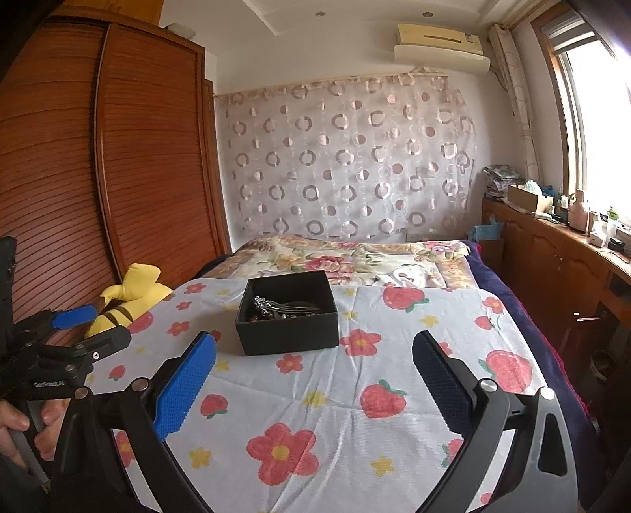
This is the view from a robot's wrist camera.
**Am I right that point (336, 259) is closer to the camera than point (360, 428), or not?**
No.

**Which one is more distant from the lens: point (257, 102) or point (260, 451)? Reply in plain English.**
Point (257, 102), I'd say.

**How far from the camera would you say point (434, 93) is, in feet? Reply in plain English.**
It's about 4.9 ft away.

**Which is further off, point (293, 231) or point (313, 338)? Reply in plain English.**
Looks like point (293, 231).

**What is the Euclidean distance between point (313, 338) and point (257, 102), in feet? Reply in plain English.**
Just about 7.5 ft.

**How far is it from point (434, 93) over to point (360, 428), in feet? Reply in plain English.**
approx 7.5 ft

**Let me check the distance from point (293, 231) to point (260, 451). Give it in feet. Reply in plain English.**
I get 7.1 ft.

